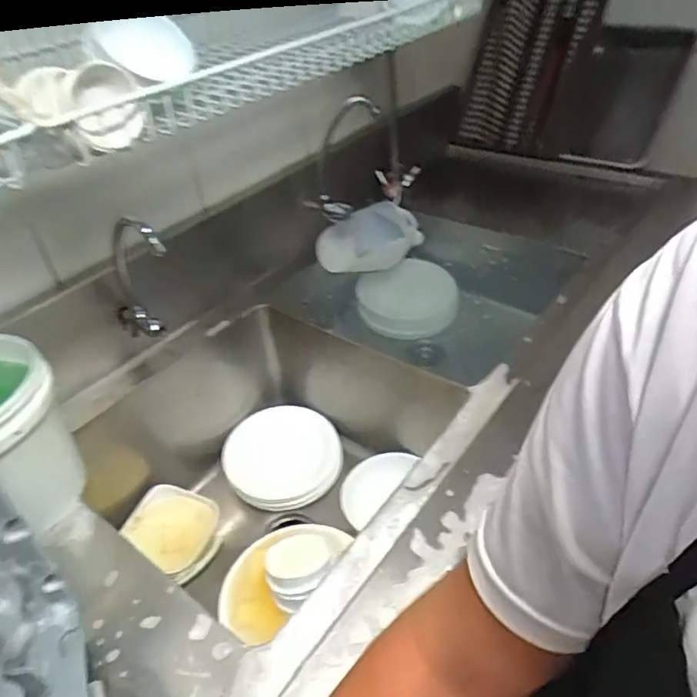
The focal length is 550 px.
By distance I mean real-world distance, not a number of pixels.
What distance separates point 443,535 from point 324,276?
709 mm

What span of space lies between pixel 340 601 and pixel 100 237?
72.8 cm

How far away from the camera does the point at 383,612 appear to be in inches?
23.65

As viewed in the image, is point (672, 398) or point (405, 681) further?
point (405, 681)

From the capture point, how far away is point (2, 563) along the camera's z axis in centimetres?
52.9

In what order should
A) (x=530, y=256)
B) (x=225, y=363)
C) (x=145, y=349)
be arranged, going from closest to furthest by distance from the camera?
(x=145, y=349) < (x=225, y=363) < (x=530, y=256)

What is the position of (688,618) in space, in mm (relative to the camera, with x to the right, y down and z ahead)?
(128, 102, 209)

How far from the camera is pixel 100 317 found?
3.095ft

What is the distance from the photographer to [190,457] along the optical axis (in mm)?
1213

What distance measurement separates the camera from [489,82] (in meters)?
1.715

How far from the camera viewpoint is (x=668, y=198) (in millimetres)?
1434

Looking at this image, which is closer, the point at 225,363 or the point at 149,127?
the point at 149,127

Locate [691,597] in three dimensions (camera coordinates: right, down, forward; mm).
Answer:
(131, 95, 211)

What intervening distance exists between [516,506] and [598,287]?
2.896ft

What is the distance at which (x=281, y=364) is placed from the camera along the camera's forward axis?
3.906 ft

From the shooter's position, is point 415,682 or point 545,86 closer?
point 415,682

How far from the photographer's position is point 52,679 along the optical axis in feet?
1.806

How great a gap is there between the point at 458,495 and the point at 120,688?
1.409ft

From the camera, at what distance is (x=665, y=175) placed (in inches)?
56.17

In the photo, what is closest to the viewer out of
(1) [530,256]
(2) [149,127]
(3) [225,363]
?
(2) [149,127]

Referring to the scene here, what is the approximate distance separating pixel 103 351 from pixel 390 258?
672mm

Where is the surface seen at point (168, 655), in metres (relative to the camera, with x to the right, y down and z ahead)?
(-0.194, 0.331, 0.595)

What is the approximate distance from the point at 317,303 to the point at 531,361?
0.467 meters
